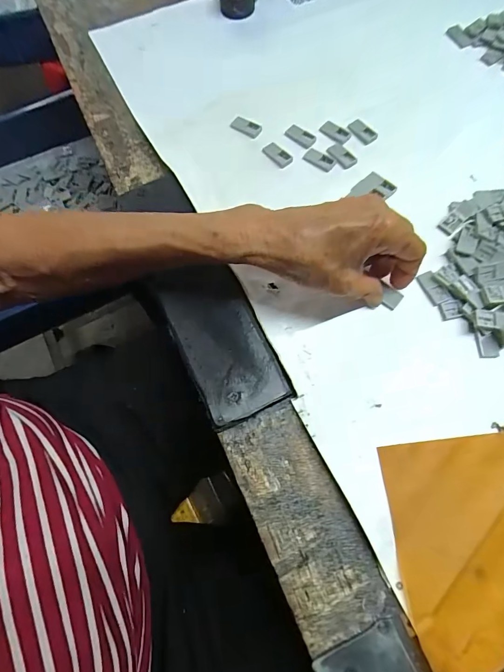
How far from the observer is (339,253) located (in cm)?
22.4

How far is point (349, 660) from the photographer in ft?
0.69

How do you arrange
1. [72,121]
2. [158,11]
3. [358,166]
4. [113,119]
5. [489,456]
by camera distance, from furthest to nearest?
[72,121]
[158,11]
[113,119]
[358,166]
[489,456]

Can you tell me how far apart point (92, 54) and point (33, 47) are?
36.3cm

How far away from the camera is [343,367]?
269mm

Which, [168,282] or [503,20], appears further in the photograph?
[503,20]

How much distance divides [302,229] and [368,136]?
0.19 meters

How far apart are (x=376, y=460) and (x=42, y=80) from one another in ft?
2.88

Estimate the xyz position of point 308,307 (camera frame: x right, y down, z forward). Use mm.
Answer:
(44, -22, 286)

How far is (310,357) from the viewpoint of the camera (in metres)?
0.27

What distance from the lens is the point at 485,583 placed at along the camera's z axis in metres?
0.22

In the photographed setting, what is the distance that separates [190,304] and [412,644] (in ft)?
0.83

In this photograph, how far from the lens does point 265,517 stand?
0.781 ft

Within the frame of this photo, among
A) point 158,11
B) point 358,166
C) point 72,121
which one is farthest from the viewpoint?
point 72,121

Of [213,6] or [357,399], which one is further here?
[213,6]

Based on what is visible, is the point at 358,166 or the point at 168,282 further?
the point at 358,166

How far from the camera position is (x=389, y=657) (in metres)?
0.21

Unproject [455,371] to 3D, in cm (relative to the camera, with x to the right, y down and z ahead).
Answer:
(14.7, 2.6, 26.6)

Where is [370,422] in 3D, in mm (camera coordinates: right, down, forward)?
(81, 59, 251)

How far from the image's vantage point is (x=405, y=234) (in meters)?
0.23

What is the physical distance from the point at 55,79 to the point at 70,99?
0.26m

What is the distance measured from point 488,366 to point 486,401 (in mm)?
27

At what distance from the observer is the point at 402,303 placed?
28.3 cm
